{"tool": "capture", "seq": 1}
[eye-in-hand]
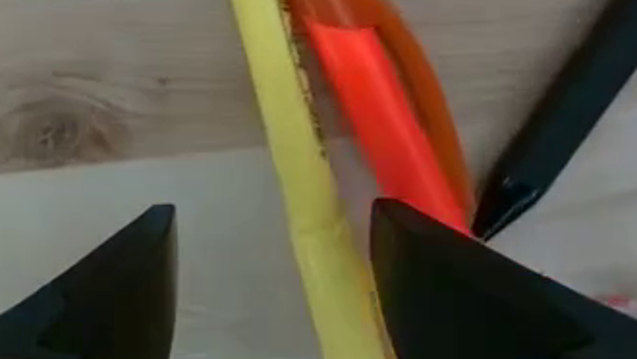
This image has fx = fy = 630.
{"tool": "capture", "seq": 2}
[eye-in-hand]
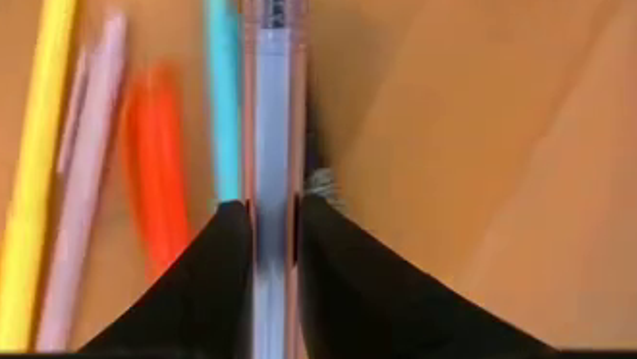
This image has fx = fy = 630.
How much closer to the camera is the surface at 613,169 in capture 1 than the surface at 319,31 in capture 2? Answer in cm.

4.7 cm.

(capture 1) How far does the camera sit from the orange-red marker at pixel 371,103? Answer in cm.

Around 11.4 cm.

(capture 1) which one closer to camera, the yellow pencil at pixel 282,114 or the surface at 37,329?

The surface at 37,329.

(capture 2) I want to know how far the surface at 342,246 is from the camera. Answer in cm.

Around 8.8 cm.

